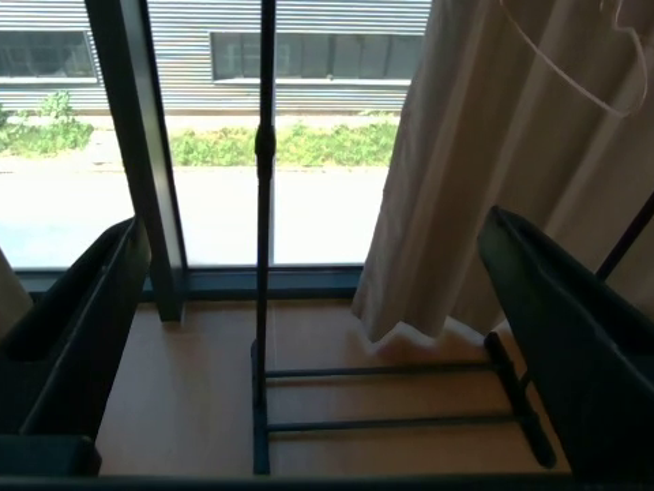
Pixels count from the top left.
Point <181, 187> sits 1.3 m from the camera.
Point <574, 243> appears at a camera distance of 1.3 m.
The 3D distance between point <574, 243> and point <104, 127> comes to 1.3 m.
